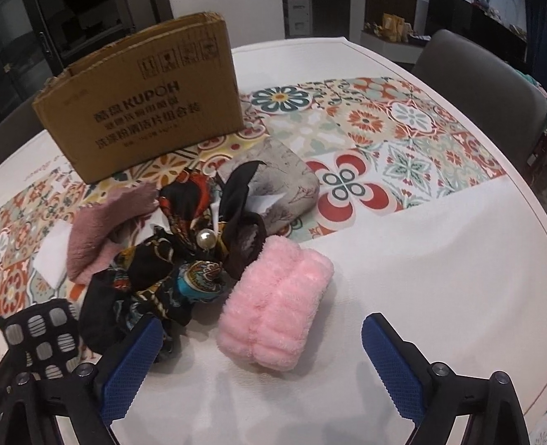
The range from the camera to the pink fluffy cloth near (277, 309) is 13.9 cm.
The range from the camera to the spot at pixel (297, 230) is 22.4 cm.
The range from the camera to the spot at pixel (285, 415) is 14.0 cm.
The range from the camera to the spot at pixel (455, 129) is 31.8 cm.
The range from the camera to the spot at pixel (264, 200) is 19.9 cm.
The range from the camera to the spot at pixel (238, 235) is 17.5 cm.
